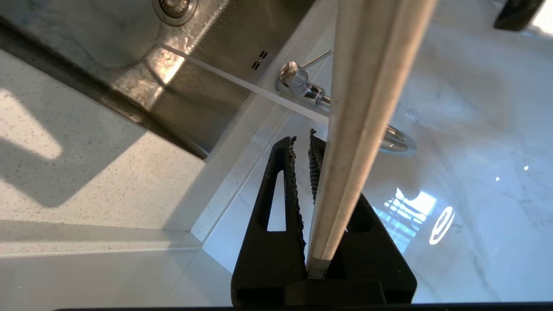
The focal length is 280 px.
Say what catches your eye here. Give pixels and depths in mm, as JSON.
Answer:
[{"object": "steel sink", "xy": [207, 77], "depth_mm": 644}, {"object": "speckled counter", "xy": [86, 164], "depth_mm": 342}]

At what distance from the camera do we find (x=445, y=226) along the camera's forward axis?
20.71 inches

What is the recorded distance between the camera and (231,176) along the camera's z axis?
63.9 cm

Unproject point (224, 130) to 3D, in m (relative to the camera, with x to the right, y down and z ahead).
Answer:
(-0.113, -0.056, 0.606)

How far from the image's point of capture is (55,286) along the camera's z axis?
0.943ft

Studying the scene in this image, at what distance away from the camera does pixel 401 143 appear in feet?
1.380

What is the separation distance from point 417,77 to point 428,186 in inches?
9.47

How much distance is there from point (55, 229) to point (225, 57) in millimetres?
473

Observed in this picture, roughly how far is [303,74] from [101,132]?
0.378 meters

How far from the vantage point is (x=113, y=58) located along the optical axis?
518 mm

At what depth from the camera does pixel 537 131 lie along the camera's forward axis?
1.735 ft

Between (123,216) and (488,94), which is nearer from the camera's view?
(123,216)

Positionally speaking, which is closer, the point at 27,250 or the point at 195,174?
the point at 27,250

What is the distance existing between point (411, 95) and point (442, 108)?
0.220ft

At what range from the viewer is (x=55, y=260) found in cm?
31.3

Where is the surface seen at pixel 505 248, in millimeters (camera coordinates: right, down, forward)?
(414, 167, 494)

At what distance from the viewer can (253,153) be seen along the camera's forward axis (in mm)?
639

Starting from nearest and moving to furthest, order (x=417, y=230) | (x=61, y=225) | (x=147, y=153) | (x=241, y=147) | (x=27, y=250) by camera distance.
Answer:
(x=27, y=250) → (x=61, y=225) → (x=147, y=153) → (x=417, y=230) → (x=241, y=147)
